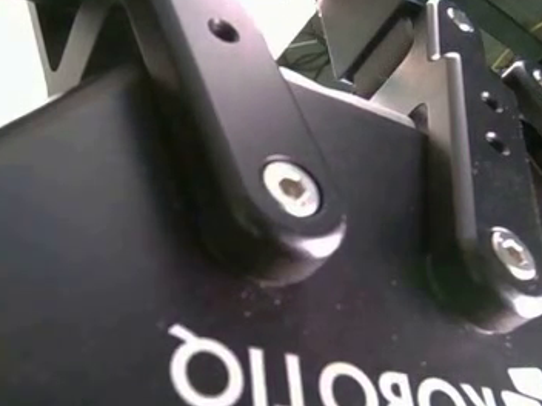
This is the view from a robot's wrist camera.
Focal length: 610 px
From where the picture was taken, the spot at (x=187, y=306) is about 2.7 in away.
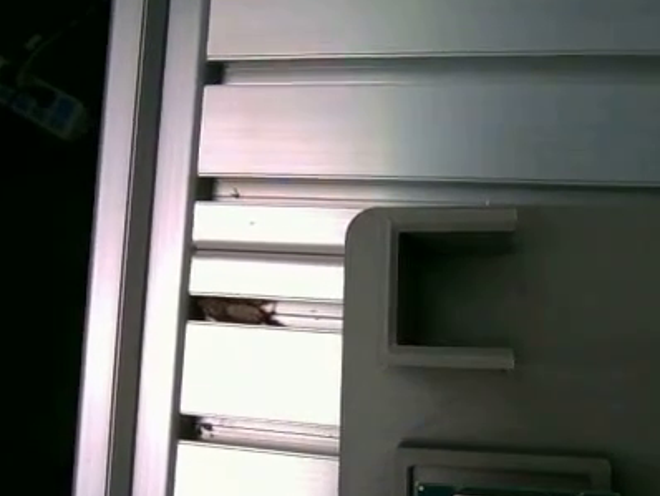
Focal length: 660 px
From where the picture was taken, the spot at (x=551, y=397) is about 6.9 in away.
